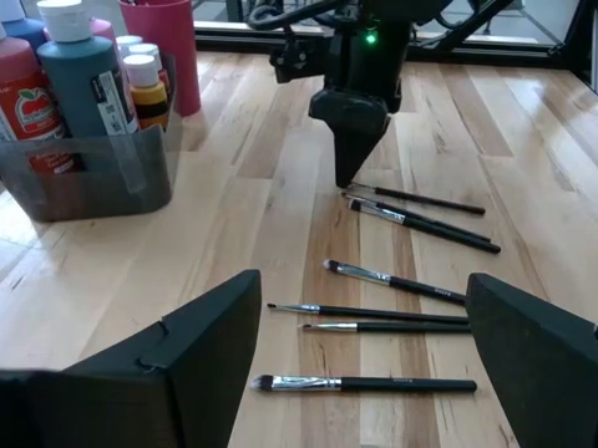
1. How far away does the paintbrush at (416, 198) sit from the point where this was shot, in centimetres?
About 38.1 centimetres
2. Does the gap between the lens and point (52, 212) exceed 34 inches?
No
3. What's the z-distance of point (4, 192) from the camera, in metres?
About 0.405 metres
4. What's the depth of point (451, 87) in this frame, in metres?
About 0.601 metres
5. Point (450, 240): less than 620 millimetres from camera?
Yes
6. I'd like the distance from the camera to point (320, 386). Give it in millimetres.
About 242 millimetres
